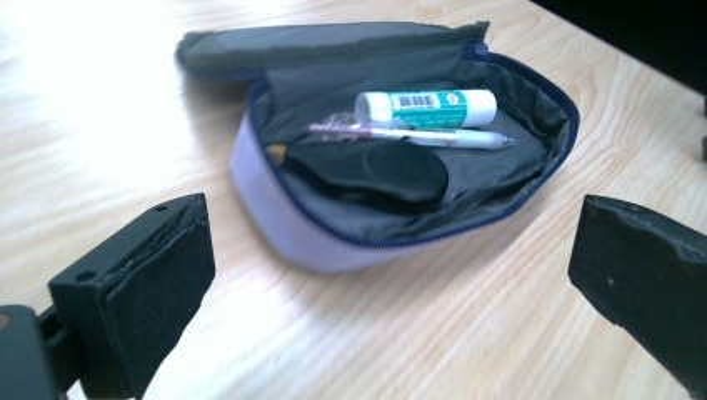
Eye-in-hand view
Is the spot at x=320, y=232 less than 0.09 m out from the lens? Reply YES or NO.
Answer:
NO
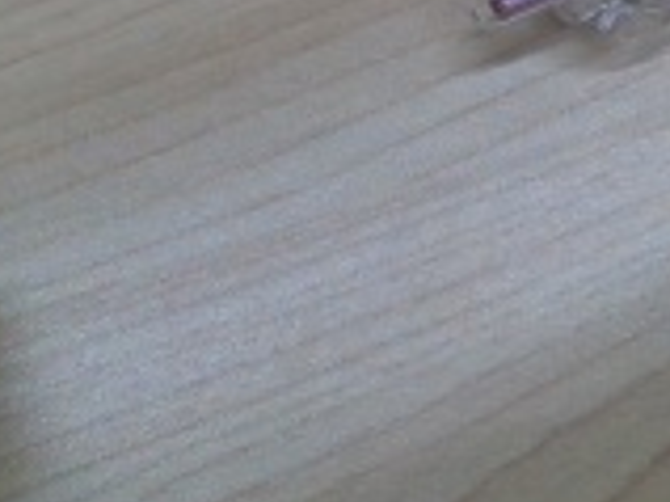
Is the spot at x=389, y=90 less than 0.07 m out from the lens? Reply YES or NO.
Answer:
NO
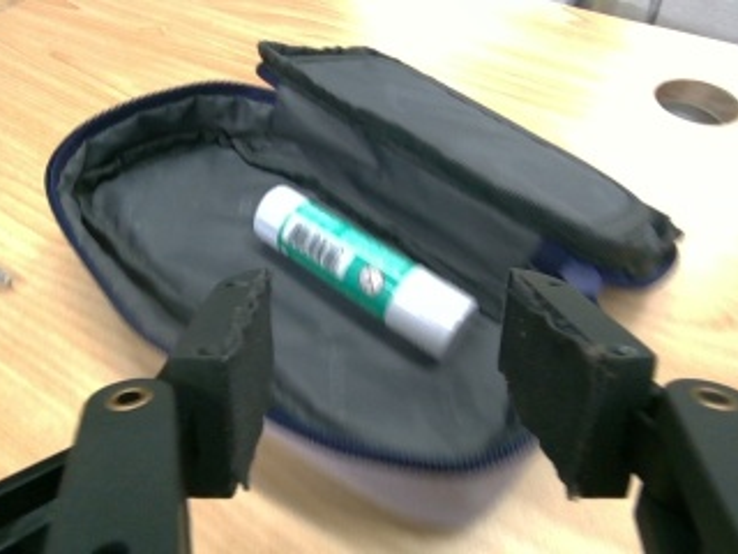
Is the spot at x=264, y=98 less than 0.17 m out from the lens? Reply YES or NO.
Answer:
NO
